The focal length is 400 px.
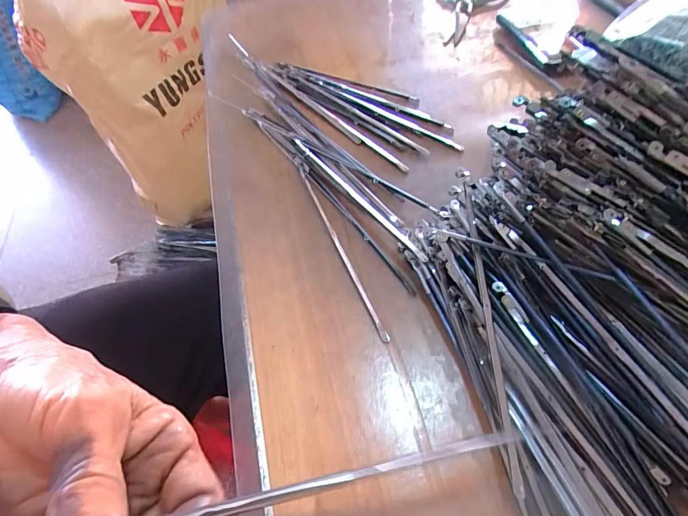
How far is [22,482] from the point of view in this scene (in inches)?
6.48

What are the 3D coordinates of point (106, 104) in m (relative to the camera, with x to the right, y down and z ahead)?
(-0.441, -0.285, 0.740)

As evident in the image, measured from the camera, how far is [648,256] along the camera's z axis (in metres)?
0.19

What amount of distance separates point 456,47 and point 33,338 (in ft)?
1.59

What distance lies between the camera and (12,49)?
1.44m

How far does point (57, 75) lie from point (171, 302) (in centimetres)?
60.0

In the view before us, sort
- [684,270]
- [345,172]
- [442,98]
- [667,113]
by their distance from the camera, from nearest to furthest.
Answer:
[684,270]
[667,113]
[345,172]
[442,98]

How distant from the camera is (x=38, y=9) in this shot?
0.62m

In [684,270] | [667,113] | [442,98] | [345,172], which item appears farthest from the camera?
[442,98]

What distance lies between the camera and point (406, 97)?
1.313ft

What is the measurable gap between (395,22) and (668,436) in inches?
19.07

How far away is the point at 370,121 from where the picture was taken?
1.240ft

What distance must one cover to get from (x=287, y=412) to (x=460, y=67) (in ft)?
1.26

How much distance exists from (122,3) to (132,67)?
0.10 meters

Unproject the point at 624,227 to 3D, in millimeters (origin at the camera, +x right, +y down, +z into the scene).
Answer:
(139, -15, 198)

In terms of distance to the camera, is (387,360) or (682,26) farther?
(682,26)

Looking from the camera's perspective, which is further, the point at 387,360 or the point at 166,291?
the point at 166,291

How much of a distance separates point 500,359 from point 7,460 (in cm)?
23.2

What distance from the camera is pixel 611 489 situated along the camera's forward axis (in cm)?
18.9

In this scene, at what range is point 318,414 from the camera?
22.8 centimetres

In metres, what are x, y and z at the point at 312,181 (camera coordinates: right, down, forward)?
(-0.027, -0.064, 0.335)

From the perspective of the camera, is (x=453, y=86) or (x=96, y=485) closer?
(x=96, y=485)

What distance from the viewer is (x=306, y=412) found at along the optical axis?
0.751 ft
